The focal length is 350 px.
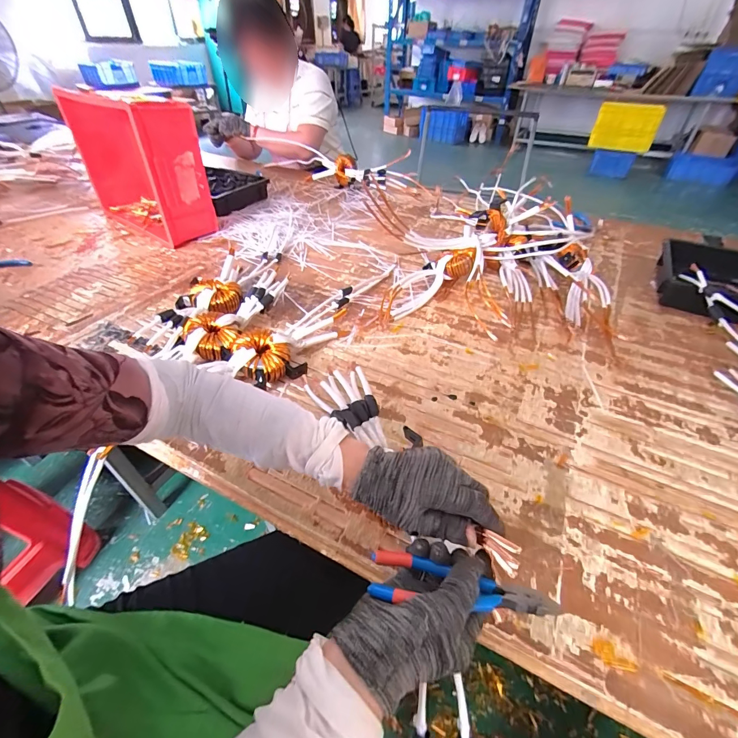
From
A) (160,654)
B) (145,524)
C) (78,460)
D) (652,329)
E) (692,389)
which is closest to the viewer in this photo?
(160,654)

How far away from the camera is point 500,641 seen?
33.9 cm

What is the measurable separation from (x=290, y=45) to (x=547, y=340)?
143.0 cm

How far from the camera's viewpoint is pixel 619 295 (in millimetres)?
780

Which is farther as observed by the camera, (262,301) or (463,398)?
(262,301)

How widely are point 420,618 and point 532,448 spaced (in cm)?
31.9

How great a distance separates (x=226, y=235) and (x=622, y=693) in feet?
3.60

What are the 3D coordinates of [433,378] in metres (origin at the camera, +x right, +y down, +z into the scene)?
(0.107, 0.016, 0.584)

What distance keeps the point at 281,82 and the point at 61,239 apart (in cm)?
98.7

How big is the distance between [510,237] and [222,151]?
55.15 inches

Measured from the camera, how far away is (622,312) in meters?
0.73

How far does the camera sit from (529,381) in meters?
0.58

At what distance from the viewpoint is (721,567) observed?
38.3cm

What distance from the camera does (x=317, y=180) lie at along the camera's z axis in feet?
4.33

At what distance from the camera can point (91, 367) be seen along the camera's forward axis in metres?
0.28

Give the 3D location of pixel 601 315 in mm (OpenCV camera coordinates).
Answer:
(467, -107, 709)

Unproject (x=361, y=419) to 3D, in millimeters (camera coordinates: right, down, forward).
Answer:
(-10, 67, 464)

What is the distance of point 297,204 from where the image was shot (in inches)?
45.11

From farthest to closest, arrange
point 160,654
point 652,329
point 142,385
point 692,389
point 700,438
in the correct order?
point 652,329, point 692,389, point 700,438, point 160,654, point 142,385

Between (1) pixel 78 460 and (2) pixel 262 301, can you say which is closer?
(2) pixel 262 301

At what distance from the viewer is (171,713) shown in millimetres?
342

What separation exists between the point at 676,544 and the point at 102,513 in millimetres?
1423
